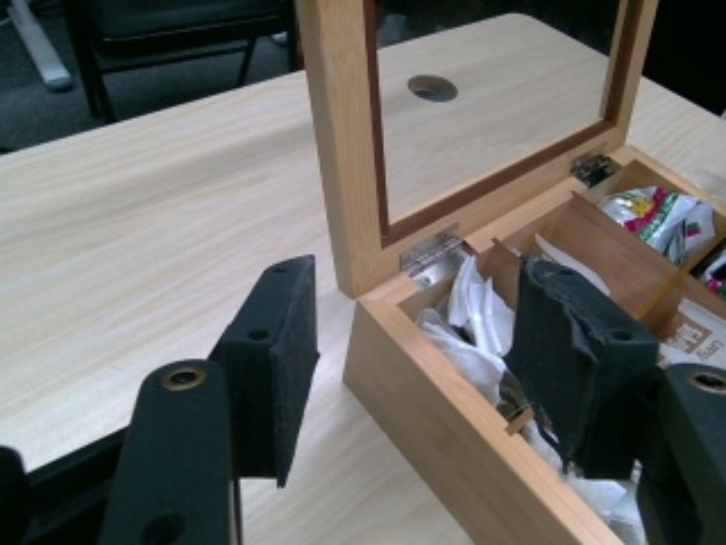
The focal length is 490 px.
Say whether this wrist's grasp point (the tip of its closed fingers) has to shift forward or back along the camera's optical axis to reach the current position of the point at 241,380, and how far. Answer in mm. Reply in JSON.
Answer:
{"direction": "back", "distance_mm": 32}

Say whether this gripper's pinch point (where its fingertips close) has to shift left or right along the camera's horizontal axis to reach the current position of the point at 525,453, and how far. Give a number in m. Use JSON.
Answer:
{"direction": "right", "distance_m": 0.046}

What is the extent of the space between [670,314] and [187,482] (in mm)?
256

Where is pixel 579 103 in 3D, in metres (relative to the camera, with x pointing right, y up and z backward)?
(0.124, 0.097, -0.278)

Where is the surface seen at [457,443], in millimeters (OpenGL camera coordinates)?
(38, -69, -196)

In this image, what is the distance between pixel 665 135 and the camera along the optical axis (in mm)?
470

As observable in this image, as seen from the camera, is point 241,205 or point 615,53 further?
point 241,205

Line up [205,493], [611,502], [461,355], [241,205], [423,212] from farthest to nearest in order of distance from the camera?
1. [241,205]
2. [423,212]
3. [461,355]
4. [611,502]
5. [205,493]

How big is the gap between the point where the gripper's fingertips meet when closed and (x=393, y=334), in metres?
0.09

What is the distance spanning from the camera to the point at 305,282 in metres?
0.10

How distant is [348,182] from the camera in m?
0.18

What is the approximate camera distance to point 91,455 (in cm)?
7.2

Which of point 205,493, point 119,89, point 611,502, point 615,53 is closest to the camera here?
point 205,493

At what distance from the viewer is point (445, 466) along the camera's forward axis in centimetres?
21.2

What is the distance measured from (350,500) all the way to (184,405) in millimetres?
183

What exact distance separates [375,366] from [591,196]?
0.563ft

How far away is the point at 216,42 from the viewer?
1009mm

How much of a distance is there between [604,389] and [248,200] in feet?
1.03

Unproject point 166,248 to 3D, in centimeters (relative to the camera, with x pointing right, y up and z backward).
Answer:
(-12.4, 1.5, -31.4)

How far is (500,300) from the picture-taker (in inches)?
9.04

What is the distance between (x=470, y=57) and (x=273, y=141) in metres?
0.21

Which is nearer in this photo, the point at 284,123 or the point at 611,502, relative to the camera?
the point at 611,502

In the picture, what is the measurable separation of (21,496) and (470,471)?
0.17 metres

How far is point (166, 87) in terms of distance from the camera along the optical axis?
1495 mm

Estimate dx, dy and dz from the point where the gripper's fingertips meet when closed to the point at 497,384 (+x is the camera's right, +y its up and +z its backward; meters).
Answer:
(0.044, -0.039, -0.090)

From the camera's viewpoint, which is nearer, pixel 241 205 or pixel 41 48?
pixel 241 205

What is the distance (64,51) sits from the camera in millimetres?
1574
